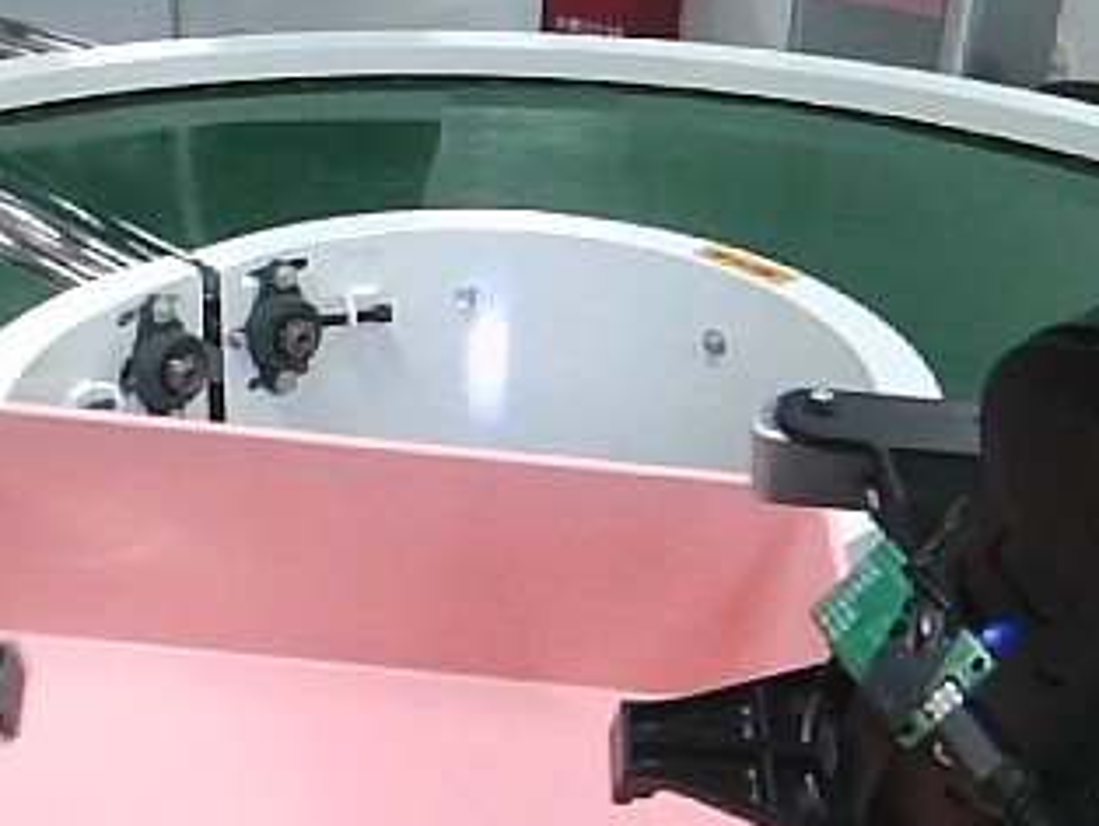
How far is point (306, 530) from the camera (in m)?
0.614
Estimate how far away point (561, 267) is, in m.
1.339
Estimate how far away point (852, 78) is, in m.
1.725
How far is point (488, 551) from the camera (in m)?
0.610
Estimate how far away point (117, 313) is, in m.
1.214
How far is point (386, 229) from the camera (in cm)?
134.8
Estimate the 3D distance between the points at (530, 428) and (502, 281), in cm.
12.9
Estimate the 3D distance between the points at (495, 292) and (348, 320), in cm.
11.9
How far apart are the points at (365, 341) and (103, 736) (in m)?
0.794
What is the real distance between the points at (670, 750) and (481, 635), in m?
0.197
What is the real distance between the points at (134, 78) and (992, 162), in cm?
85.3
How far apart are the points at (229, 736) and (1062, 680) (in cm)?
33.0
